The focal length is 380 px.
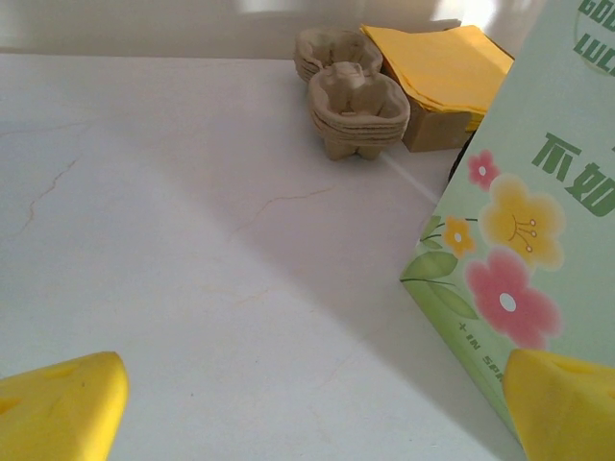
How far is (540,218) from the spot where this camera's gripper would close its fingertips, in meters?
0.159

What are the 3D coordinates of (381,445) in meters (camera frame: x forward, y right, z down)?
(0.256, 0.050, 0.147)

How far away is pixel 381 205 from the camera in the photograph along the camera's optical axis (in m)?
0.404

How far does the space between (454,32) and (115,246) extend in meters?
0.562

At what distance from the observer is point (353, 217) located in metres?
0.388

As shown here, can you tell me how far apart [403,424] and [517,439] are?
0.272ft

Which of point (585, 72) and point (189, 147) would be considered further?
point (189, 147)

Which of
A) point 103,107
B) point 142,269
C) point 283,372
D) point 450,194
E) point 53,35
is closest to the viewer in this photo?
point 450,194

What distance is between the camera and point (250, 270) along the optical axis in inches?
13.11

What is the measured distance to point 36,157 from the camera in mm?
390

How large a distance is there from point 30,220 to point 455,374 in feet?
1.277

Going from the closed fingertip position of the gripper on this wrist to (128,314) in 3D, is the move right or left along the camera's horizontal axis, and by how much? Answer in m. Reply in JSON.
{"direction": "left", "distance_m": 0.142}

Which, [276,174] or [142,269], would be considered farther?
[276,174]

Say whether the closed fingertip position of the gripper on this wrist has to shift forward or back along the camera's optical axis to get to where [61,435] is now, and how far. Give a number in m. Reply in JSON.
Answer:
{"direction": "back", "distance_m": 0.021}

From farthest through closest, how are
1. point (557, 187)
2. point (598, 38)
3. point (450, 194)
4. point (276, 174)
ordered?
point (276, 174) → point (450, 194) → point (557, 187) → point (598, 38)

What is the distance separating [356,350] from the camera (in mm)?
298

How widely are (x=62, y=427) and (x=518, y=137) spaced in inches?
8.43

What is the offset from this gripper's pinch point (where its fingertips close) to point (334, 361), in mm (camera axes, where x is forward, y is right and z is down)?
(197, 19, 66)

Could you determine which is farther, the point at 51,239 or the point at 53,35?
the point at 53,35

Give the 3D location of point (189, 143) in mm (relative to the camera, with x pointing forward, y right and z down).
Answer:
(430, -135, -99)

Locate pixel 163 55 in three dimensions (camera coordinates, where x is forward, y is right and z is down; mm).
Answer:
(570, -219, -266)

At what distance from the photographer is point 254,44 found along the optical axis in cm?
58.2

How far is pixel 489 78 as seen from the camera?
50.0cm

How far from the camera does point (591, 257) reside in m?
0.174

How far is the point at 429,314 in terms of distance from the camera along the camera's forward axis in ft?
1.046

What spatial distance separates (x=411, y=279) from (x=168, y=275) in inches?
8.21

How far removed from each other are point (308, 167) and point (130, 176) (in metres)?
0.190
